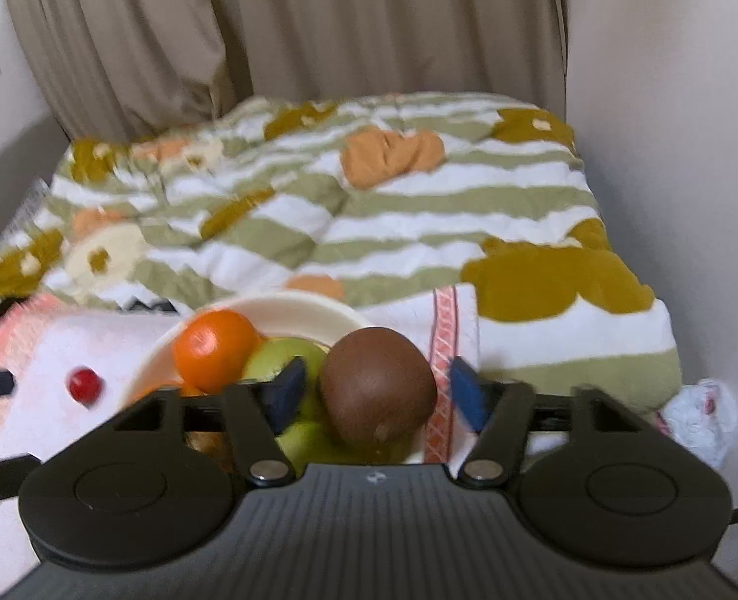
(1) what is distance of the spot at (308, 16) to the camera
1) 8590 millimetres
2) 4102 millimetres
3) 1959 millimetres
4) 936 millimetres
Solution: 4
(2) How far from the camera would you say the spot at (306, 77) is?
1) 516 millimetres
2) 107 millimetres
3) 235 millimetres
4) 1135 millimetres
Solution: 4
(3) what depth is the brown kiwi near (377, 385) at
1) 121 millimetres
2) 61 millimetres
3) 30 millimetres
4) 242 millimetres
Solution: 1
(4) Estimate how far the spot at (306, 77) lies from the brown kiwi near (377, 385) in the physical scene.
1) 2111 millimetres
2) 1332 millimetres
Solution: 2
(5) Which is farther out, the spot at (257, 456) or the spot at (353, 49)?
1) the spot at (257, 456)
2) the spot at (353, 49)
Solution: 2
(6) Which one is closer to the lens, the spot at (476, 219) or the spot at (351, 185), in this image?
1) the spot at (351, 185)
2) the spot at (476, 219)
Solution: 2
